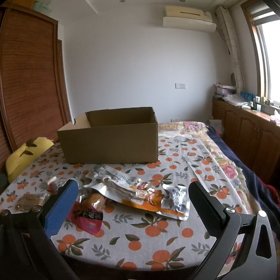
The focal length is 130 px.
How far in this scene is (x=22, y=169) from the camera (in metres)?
0.477

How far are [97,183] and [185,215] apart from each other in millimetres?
197

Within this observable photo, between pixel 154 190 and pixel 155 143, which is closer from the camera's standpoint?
pixel 154 190

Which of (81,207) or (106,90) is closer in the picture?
(81,207)

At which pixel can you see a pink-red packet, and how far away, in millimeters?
(86,217), 204 millimeters

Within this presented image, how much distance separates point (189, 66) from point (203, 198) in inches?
88.82

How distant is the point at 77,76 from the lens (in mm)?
1949

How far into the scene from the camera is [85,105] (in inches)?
85.52

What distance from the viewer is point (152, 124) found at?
0.340 m

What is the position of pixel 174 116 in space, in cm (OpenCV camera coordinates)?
(57.6, -39.9, 217.8)

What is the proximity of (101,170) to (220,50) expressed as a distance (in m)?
2.567

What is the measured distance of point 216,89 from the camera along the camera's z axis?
73.20 inches

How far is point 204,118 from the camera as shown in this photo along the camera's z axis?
84.12 inches

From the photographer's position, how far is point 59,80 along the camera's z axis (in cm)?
107.7

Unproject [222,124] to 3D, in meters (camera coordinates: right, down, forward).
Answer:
(1.263, -0.243, 1.742)

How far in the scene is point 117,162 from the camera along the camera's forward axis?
1.301 ft

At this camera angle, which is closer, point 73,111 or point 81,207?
point 81,207

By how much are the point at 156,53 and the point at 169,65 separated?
10.92 inches
